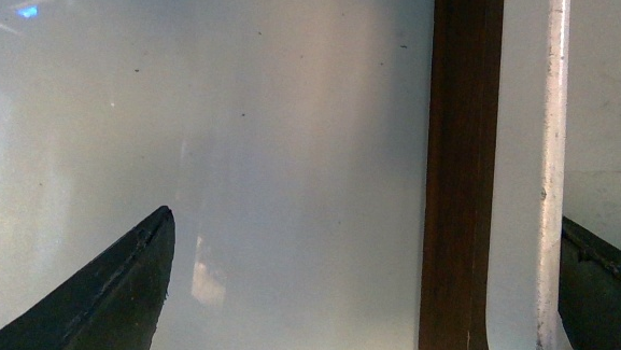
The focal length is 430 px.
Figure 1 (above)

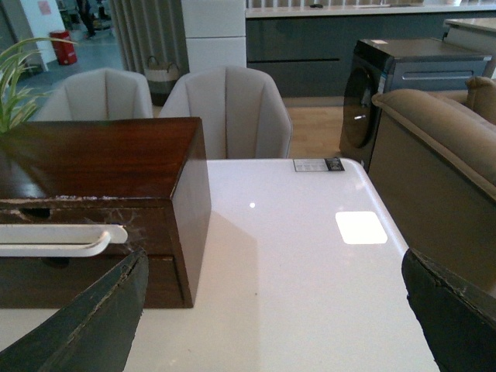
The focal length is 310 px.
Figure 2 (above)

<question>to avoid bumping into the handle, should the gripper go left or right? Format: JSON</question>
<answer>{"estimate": "right"}</answer>
